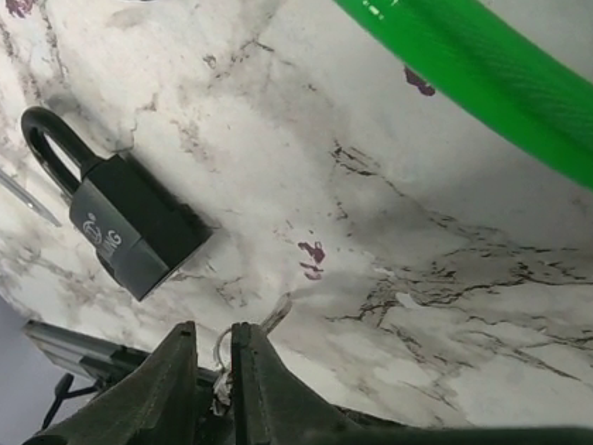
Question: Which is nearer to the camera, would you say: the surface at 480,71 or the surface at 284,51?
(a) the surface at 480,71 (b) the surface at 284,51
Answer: (a)

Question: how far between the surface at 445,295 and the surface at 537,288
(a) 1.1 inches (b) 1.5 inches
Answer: (a)

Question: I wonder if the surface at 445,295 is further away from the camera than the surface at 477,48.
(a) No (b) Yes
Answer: (b)

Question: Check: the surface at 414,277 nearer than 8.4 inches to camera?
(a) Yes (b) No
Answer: (a)

